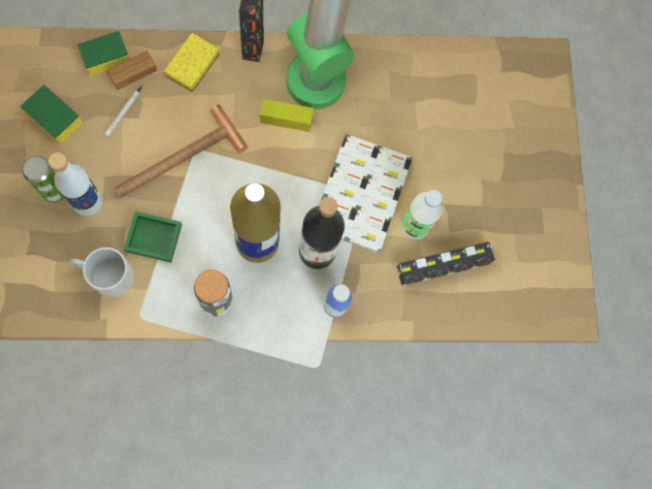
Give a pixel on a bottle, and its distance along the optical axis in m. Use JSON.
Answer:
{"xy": [321, 234], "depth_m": 1.320}

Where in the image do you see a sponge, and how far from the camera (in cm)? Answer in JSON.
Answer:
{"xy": [103, 52], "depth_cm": 157.1}

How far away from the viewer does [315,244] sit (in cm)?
135.0

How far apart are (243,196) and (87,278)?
377 millimetres

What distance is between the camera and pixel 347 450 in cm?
233.1

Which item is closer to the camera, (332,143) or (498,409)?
(332,143)

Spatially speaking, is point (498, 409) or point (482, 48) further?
point (498, 409)

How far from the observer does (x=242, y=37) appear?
5.054 ft

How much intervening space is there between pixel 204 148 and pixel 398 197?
1.358 feet

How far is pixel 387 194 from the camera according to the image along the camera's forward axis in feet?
5.122

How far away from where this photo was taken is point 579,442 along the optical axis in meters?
2.390

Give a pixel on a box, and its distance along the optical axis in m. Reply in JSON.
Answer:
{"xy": [444, 263], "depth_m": 1.506}

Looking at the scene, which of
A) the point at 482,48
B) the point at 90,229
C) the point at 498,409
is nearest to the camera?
the point at 90,229

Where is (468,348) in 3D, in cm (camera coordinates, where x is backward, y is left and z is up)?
(-244.1, -45.6, -33.5)

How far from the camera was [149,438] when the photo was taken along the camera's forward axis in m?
2.296

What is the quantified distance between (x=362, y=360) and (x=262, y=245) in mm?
1100

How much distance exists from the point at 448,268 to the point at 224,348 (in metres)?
1.082

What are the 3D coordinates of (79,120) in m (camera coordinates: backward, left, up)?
(-1.546, 0.512, 0.256)

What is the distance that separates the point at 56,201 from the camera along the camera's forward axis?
150.8cm

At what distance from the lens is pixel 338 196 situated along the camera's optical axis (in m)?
1.552
